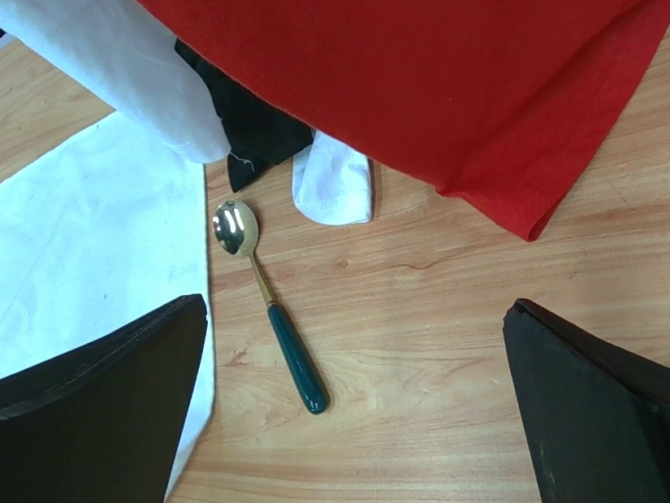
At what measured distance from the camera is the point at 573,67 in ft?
0.981

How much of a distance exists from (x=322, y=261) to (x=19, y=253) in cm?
42.6

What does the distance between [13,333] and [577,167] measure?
1.917ft

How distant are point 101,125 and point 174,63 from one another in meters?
0.317

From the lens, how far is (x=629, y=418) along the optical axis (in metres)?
0.078

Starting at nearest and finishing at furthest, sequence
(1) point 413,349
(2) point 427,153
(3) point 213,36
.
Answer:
(3) point 213,36
(2) point 427,153
(1) point 413,349

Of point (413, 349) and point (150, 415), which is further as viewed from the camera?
point (413, 349)

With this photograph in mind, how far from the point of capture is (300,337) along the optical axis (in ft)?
1.217

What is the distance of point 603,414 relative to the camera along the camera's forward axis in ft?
0.284

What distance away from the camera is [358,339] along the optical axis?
346 millimetres

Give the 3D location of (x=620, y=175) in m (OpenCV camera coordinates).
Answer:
(0.158, -0.042, 0.281)

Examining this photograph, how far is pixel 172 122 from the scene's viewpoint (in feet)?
1.081

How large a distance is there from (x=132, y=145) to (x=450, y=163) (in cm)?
37.0

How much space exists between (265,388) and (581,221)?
0.783 feet

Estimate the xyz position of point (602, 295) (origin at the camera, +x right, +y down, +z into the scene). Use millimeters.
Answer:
(142, 23, 272)

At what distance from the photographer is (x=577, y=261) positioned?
0.283m

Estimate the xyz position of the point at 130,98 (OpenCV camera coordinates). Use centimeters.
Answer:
(-12.0, -9.0, 31.2)

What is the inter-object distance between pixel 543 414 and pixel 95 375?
9.2 centimetres

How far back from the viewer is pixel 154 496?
116 millimetres

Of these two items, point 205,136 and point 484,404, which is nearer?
point 484,404

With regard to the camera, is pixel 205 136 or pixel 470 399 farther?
pixel 205 136

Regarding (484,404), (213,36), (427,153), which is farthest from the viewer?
(484,404)

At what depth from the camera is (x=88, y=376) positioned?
8.9 centimetres
